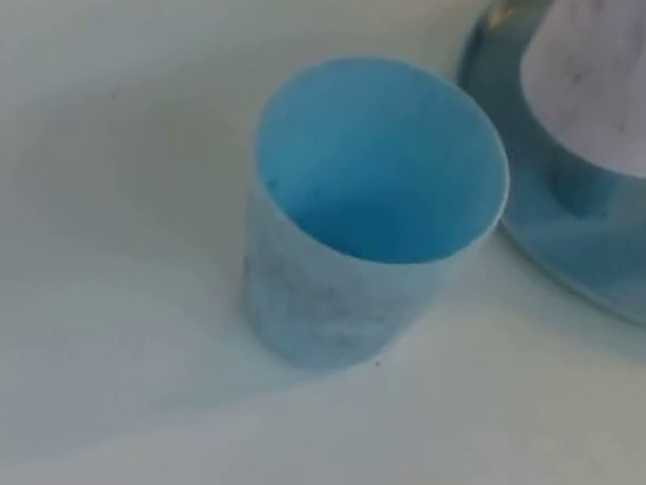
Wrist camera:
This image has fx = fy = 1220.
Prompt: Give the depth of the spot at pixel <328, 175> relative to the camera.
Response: 17 inches

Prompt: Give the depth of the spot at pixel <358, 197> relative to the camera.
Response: 17 inches

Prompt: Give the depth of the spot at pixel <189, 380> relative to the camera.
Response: 17 inches

